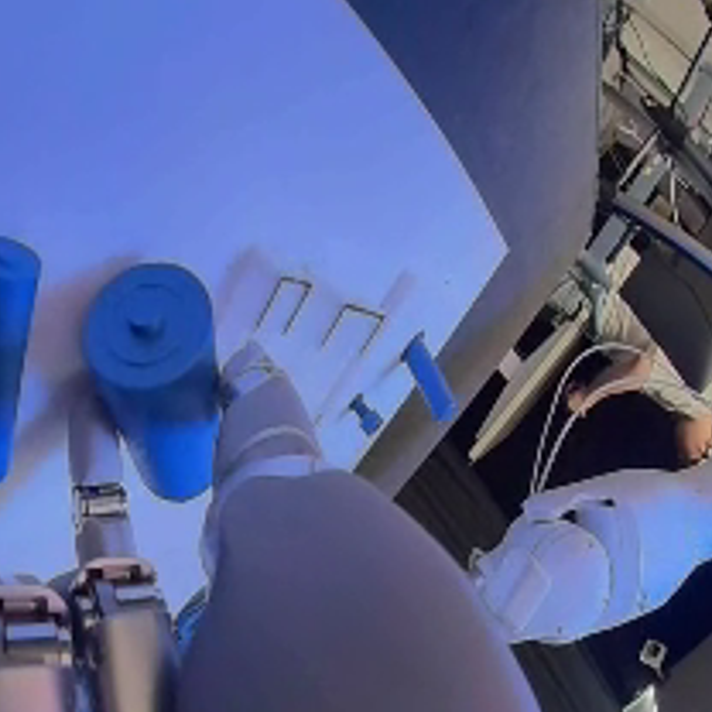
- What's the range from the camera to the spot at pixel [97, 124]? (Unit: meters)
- 0.083 m
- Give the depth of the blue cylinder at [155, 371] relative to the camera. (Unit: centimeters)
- 10.2 cm
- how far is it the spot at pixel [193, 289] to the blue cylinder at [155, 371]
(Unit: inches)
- 0.8 in
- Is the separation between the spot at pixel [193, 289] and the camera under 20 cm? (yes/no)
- yes
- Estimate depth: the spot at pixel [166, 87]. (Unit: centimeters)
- 9.2 cm
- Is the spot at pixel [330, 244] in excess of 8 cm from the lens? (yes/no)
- yes
